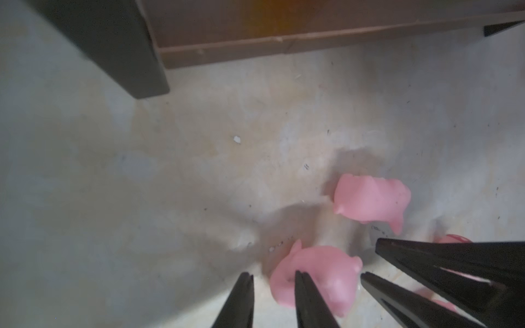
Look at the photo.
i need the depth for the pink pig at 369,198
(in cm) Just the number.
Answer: 10.0
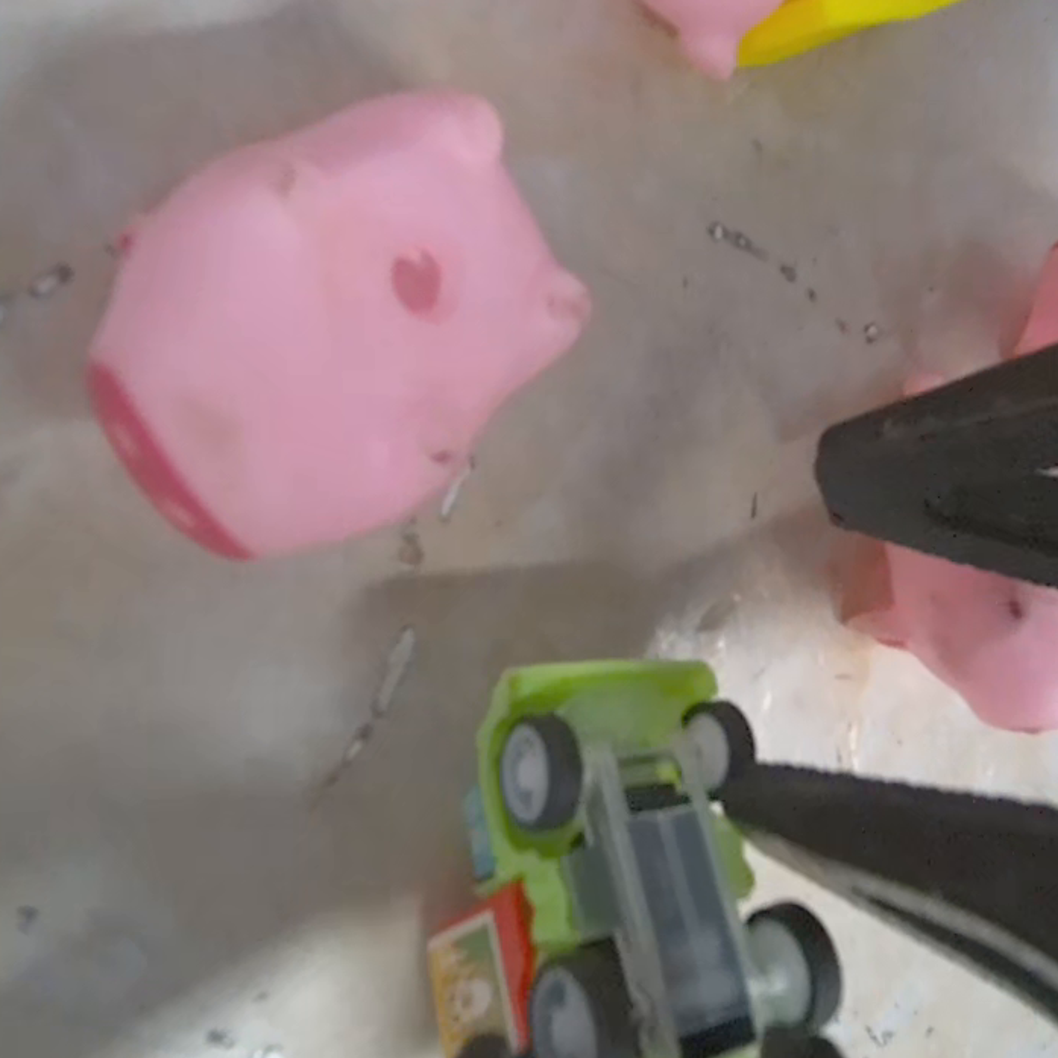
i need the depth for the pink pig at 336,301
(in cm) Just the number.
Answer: 8.0
